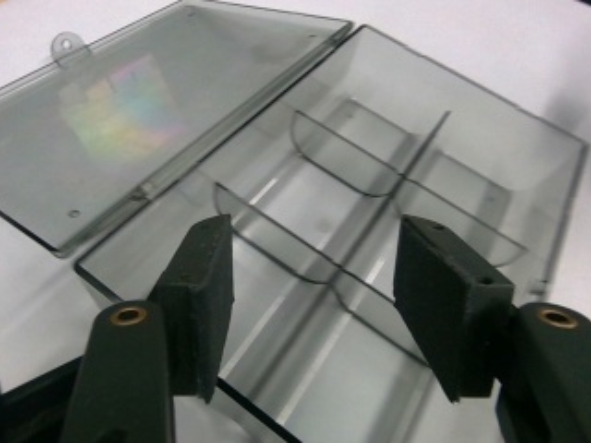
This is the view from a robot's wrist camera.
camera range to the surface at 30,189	6.7 inches
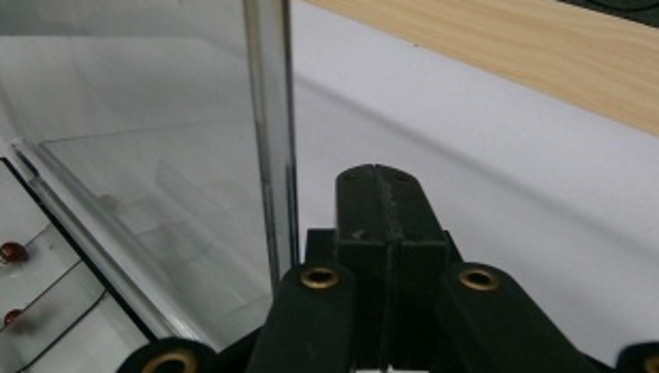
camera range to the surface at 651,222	6.8 inches
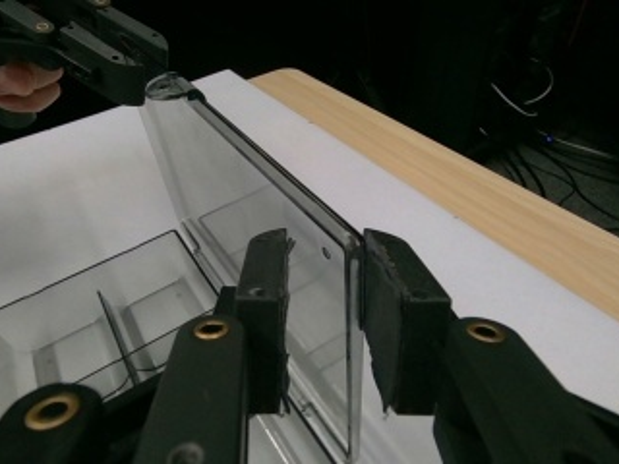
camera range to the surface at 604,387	9.1 inches
